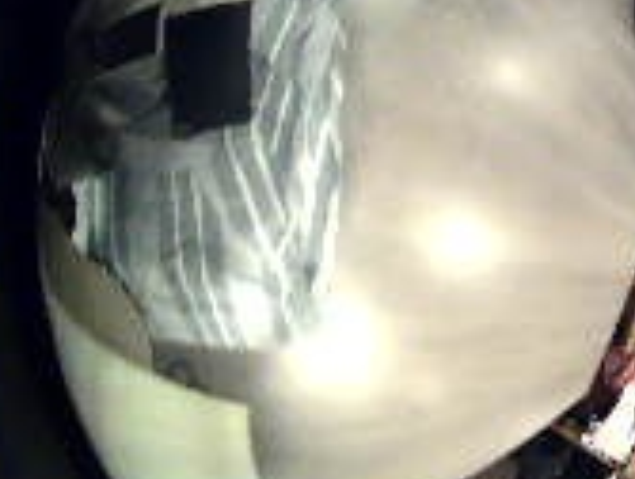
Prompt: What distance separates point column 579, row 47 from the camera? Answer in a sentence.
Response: I'd estimate 175 mm.

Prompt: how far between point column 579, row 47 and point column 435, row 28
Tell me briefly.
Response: Around 183 mm, point to point.

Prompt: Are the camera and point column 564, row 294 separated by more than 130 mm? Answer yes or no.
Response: Yes.

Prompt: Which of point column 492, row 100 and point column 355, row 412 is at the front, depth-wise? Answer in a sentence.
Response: Point column 492, row 100 is closest.

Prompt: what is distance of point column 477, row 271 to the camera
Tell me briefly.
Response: Depth: 241 mm.

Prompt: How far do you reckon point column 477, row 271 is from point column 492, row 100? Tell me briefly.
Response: Approximately 158 mm.

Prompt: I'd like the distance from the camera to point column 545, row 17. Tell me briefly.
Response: Close to 168 mm.

